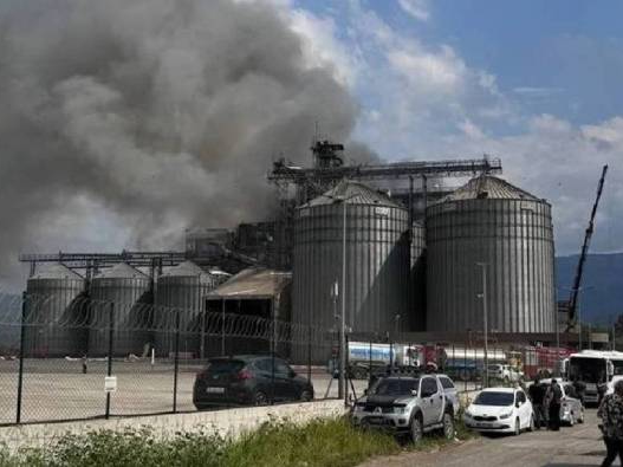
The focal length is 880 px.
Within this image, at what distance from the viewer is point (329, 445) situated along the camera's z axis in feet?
62.4

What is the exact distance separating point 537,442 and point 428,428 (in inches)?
114

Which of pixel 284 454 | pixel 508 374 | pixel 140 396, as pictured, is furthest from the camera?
pixel 508 374

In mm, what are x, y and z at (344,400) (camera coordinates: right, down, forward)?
(961, 4847, 25604)

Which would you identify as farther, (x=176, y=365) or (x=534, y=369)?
(x=534, y=369)

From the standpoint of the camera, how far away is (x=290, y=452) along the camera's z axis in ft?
57.6

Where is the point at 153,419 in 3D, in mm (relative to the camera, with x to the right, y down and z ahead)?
(-2974, 3485, 16457)

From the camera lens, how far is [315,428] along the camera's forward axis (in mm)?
20240

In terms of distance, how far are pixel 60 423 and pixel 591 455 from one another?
1145cm

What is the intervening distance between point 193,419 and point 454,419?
1113cm

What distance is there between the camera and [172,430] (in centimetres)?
1679

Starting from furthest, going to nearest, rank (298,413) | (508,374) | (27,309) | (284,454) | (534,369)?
(534,369) → (508,374) → (298,413) → (284,454) → (27,309)

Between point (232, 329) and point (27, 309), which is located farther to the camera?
point (232, 329)

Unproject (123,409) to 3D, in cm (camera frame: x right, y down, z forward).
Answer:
(-500, 468, 2329)

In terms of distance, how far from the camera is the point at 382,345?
71.1 m

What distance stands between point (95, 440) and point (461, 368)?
135 ft

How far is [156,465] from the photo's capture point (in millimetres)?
12978

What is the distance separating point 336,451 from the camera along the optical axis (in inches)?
746

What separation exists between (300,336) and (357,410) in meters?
15.6

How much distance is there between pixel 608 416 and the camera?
14550 mm

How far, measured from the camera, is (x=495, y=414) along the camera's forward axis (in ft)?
86.7

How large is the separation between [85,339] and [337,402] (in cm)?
2247

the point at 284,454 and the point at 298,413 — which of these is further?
the point at 298,413
